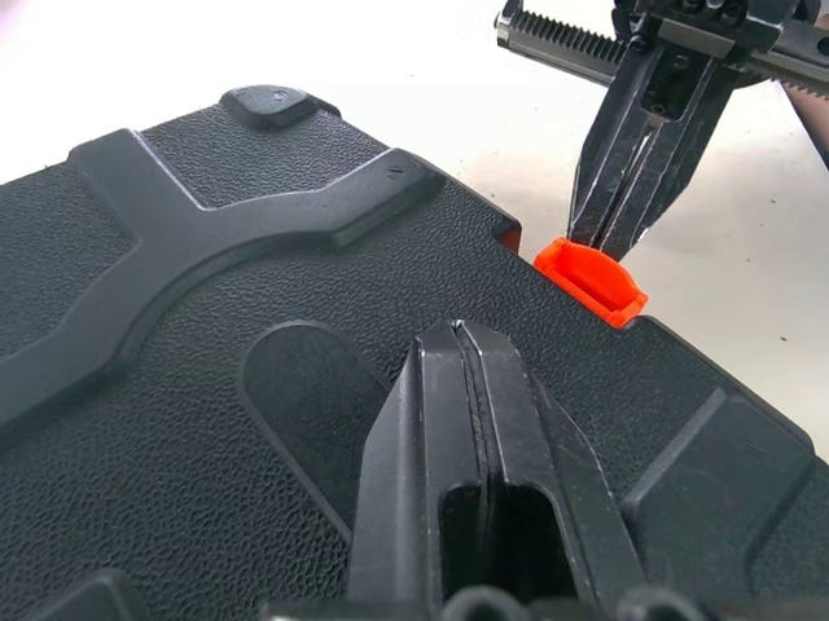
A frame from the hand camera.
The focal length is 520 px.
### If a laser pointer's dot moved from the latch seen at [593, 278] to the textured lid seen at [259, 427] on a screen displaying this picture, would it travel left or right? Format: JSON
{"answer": "left"}

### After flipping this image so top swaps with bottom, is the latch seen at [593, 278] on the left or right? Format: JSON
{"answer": "right"}

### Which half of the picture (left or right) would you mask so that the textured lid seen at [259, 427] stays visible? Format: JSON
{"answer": "right"}

